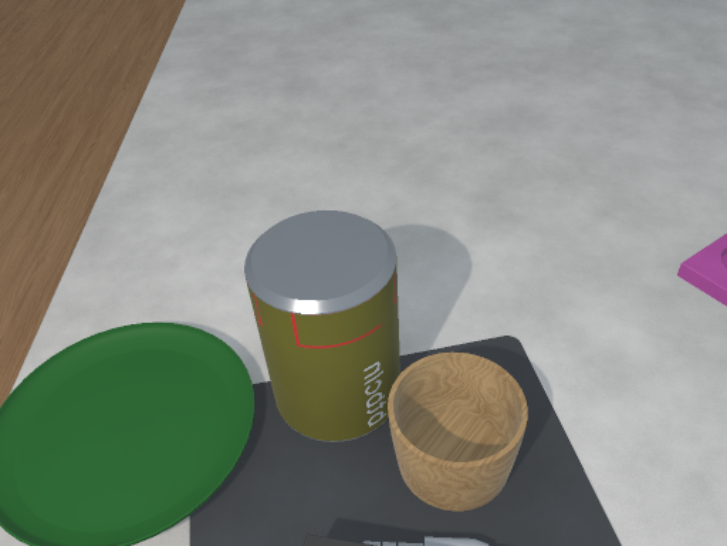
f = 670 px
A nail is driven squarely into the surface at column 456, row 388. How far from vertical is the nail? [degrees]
85°.
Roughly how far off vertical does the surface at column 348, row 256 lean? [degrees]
90°.
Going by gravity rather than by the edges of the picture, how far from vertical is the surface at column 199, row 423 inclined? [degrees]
90°.
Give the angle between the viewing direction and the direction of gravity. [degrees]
47°.
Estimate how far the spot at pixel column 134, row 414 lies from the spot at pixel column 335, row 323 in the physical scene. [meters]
0.160m.
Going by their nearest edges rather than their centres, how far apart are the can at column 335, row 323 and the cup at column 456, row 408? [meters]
0.009m.
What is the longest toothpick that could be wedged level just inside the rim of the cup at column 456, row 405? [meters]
0.062m.
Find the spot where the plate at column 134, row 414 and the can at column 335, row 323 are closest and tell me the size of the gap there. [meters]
0.011m.
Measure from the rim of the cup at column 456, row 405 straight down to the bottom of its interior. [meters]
0.043m.
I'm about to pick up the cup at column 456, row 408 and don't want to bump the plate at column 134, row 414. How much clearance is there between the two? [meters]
0.079m.
